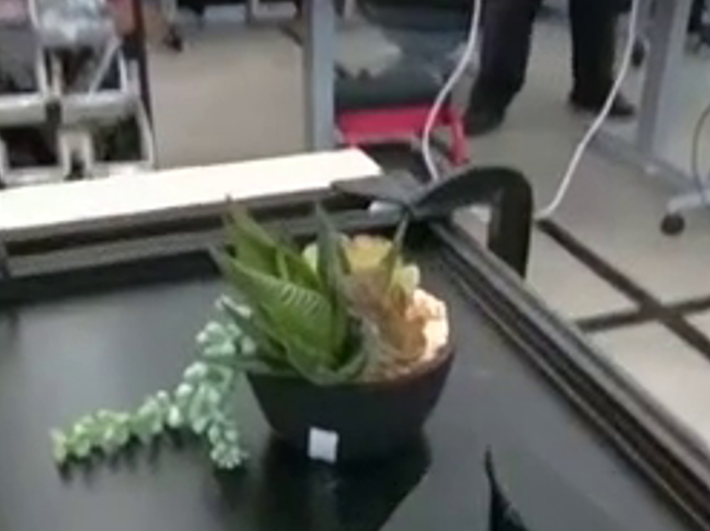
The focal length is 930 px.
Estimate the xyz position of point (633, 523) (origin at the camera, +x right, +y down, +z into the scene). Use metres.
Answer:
(0.121, 0.112, 0.391)

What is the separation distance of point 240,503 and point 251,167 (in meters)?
0.411

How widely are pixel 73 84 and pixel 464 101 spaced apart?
1398 mm

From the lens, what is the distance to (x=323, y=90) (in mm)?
2689

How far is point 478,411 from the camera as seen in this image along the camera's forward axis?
18.29 inches

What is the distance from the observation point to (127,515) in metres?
0.397

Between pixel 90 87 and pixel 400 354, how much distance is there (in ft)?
6.261

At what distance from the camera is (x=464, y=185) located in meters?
0.623

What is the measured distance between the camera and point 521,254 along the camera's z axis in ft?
2.094

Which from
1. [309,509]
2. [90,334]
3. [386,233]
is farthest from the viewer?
[386,233]

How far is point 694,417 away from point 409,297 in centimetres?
157.4

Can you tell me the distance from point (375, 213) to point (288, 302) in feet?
0.938

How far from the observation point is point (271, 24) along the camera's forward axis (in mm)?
4007

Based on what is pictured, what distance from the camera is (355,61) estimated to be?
9.900ft

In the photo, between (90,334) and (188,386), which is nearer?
(188,386)

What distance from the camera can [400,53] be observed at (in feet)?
10.186

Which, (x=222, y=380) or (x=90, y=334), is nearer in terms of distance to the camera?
(x=222, y=380)

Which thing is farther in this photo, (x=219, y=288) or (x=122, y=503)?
(x=219, y=288)

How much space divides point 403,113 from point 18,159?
1215 mm

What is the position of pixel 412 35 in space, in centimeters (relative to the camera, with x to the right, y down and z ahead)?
(19.0, -74.7, 308.3)

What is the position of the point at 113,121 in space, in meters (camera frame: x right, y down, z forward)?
(-0.546, -0.323, 2.152)

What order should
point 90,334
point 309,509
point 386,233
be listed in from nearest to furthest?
point 309,509, point 90,334, point 386,233

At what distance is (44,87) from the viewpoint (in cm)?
209.9
